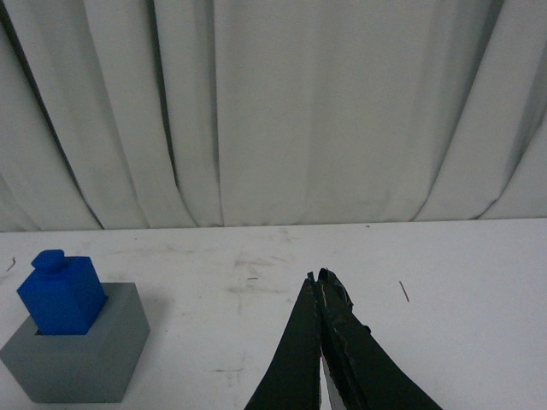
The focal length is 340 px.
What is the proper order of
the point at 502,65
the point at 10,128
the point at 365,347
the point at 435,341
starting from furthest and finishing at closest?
the point at 10,128 → the point at 502,65 → the point at 435,341 → the point at 365,347

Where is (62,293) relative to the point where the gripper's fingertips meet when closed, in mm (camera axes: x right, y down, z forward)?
(-189, 50, 189)

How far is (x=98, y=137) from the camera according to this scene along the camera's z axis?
1.571ft

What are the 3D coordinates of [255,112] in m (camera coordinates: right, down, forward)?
(-0.025, -0.129, 0.451)

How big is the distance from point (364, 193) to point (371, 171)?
0.044 m

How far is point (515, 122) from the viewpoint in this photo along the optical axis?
0.476m

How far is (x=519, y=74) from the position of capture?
43.3 cm

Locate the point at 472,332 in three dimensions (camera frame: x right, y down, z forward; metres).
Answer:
(0.237, 0.148, 0.402)

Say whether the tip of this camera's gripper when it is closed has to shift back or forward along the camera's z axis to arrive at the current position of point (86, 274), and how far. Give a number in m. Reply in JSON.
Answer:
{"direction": "forward", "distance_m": 0.213}

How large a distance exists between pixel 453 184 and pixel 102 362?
53.1cm

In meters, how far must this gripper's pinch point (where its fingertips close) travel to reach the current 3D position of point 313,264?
0.420

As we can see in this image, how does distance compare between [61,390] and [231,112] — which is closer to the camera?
[61,390]

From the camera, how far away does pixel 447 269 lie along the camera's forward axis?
0.497 meters

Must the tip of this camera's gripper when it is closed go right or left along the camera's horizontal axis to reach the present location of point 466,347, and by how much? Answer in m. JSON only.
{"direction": "right", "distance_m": 0.212}

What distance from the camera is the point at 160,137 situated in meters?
0.464

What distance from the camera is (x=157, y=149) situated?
0.474m

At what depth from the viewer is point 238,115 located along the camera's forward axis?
45.2cm

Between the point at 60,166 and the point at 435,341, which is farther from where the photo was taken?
the point at 60,166

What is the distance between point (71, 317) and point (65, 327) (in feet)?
0.052

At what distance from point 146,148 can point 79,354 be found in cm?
27.6

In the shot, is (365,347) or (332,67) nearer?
(365,347)

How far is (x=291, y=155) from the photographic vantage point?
49.8 centimetres

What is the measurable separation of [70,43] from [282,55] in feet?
0.847

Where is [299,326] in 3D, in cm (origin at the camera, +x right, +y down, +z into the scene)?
(0.6, 2.7, 7.7)

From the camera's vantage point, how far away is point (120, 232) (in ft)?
1.919

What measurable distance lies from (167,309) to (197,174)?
196mm

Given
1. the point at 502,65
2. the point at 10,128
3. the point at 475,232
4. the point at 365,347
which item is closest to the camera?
the point at 365,347
